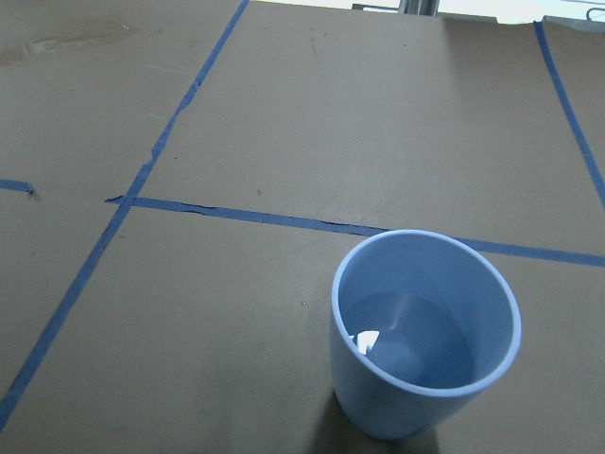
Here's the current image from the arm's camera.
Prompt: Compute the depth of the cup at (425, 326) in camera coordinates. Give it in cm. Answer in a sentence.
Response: The range from the camera to the cup at (425, 326) is 24.1 centimetres.

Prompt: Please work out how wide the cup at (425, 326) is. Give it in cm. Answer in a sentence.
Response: A grasp on the cup at (425, 326) requires a jaw opening of about 7.5 centimetres.

